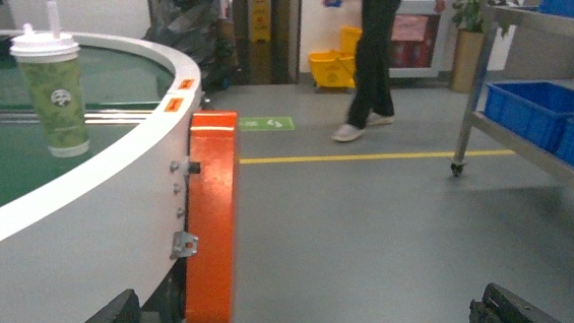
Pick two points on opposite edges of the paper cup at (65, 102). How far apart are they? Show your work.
True span ≈ 18.9 cm
Endpoints: (37, 31), (85, 153)
Apparent span = √((85 - 37)² + (153 - 31)²) = 131 px
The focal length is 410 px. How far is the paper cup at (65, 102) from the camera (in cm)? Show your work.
Depth = focal length × true span / apparent span = 410 × 18.9 / 131 = 59.2 cm
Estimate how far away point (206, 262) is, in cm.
76.5
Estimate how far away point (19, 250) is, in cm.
41.4
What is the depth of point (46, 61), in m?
0.570
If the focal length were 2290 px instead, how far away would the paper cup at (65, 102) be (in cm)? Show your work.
Depth = focal length × true span / apparent span = 2290 × 18.9 / 131 = 330.4 cm
